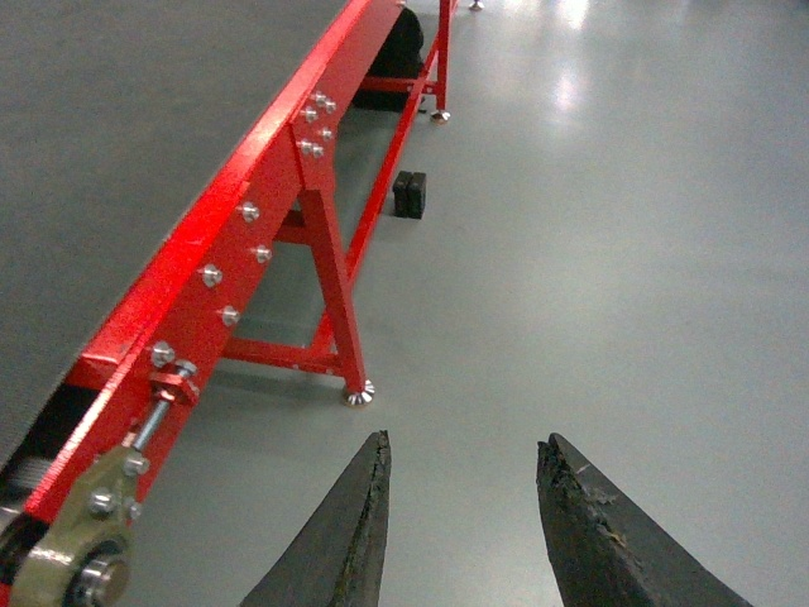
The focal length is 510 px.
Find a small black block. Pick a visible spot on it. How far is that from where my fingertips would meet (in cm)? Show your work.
Where the fingertips would meet: pixel (457, 429), depth ≈ 10.1 cm
Small black block: pixel (413, 192), depth ≈ 163.0 cm
Forward = object depth − fingertip depth = 163.0 − 10.1 = 152.9 cm
Right of the fingertips ≈ -0.4 cm
Down from the fingertips ≈ -41.9 cm
Straight-line distance = √(forward² + right² + down²) = √(152.9² + (-0.4)² + (-41.9)²) = 158.5 cm
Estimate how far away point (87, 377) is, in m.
0.346
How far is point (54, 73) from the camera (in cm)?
66.4
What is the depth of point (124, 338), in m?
0.361
